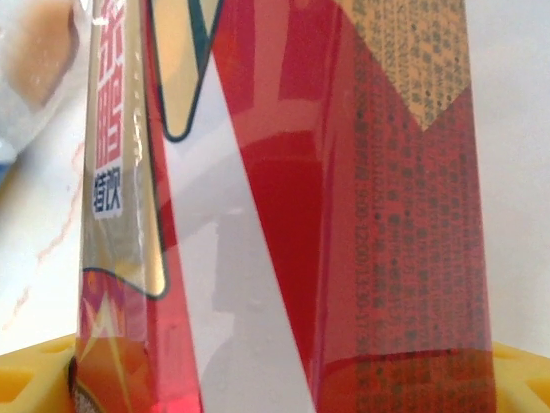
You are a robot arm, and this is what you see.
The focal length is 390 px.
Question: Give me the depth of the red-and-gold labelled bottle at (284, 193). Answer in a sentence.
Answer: From the lens, the red-and-gold labelled bottle at (284, 193) is about 54 millimetres away.

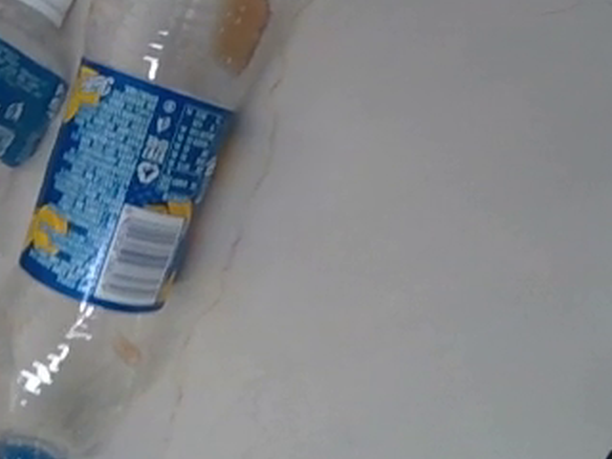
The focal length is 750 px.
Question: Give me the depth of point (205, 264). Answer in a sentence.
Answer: From the lens, point (205, 264) is about 283 millimetres away.

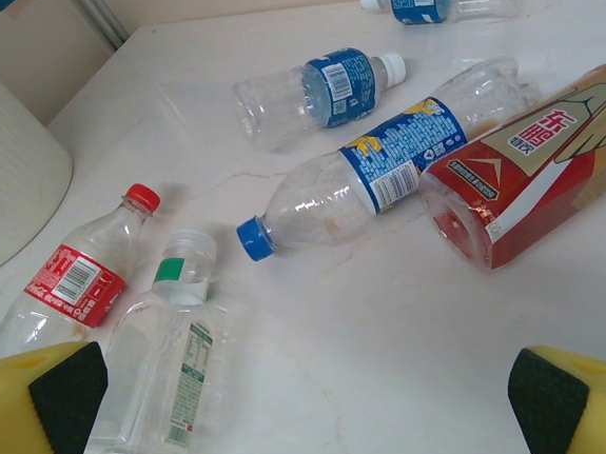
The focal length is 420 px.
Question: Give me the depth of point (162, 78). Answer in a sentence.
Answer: From the lens, point (162, 78) is about 577 millimetres away.

